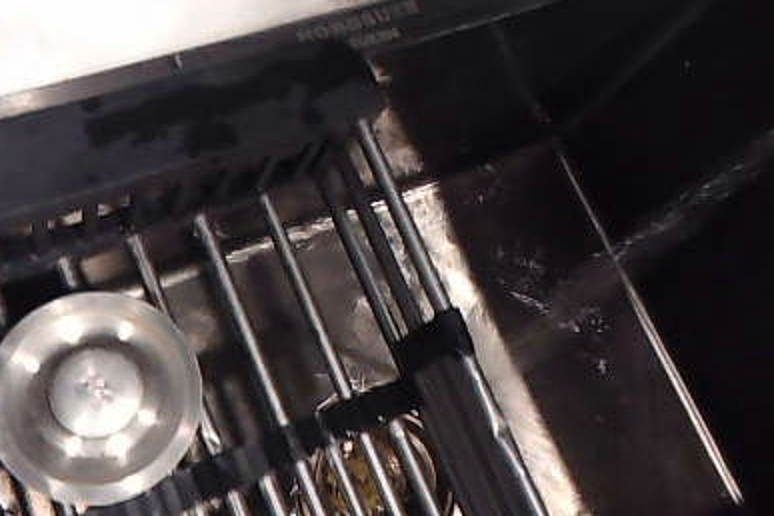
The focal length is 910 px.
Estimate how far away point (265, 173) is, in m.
0.396
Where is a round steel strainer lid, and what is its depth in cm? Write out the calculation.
Location: (93, 385)
Opposite edges: (48, 494), (138, 301)
Size in pixels = √((138 - 48)² + (494 - 301)²) = 213 px
Physical size ≈ 8.4 cm
Depth = focal length × physical size / size in pixels = 910 × 8.4 / 213 = 35.9 cm
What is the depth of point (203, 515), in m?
0.376
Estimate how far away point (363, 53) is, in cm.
38.3
